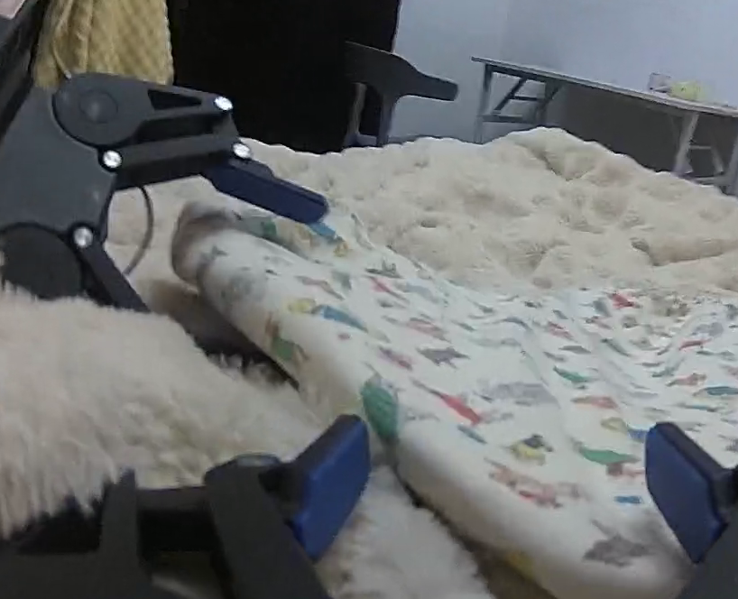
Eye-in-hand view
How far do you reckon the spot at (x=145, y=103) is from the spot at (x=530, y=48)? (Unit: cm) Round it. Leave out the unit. 281
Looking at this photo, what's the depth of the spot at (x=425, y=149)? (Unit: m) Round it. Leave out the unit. 1.39
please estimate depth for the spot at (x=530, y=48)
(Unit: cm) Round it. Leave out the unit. 277
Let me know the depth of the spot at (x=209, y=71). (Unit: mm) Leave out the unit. 2123
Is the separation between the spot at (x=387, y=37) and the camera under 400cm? Yes.
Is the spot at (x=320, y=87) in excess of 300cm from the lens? No.
